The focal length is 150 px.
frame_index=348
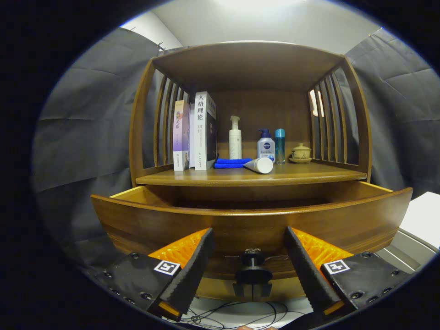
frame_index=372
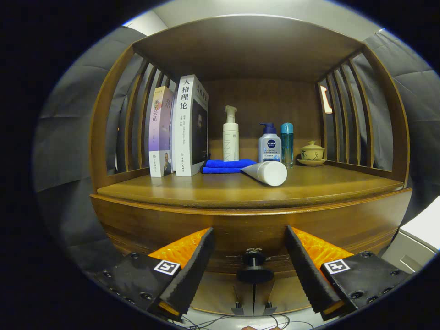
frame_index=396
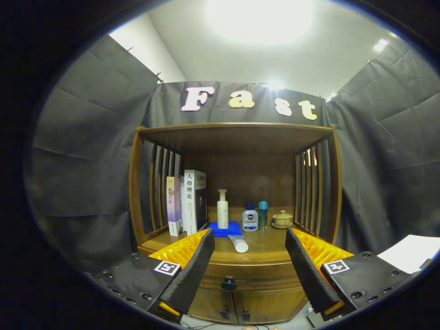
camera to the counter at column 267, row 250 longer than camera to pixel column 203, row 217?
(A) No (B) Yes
A
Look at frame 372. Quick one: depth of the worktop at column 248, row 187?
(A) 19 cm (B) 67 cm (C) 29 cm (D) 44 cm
A
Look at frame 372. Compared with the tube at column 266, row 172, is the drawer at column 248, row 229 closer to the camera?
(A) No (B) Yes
B
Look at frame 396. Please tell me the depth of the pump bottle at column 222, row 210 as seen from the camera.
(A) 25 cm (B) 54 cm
B
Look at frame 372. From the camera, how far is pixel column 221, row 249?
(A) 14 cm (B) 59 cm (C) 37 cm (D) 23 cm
A
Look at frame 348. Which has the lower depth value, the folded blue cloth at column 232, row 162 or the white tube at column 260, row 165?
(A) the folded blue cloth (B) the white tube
B
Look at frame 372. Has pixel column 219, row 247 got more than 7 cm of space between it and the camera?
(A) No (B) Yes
B
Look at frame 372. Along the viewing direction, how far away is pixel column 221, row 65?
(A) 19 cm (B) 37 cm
B
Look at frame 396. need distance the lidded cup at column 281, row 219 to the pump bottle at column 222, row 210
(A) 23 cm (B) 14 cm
A
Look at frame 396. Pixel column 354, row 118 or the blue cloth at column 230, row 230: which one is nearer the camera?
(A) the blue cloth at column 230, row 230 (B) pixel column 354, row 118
A
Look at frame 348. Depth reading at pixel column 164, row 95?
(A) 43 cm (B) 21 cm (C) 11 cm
A
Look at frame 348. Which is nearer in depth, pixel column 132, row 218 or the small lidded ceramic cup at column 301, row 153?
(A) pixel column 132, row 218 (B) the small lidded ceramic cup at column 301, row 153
A
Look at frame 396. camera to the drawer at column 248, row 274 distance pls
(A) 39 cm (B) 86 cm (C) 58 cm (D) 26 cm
D
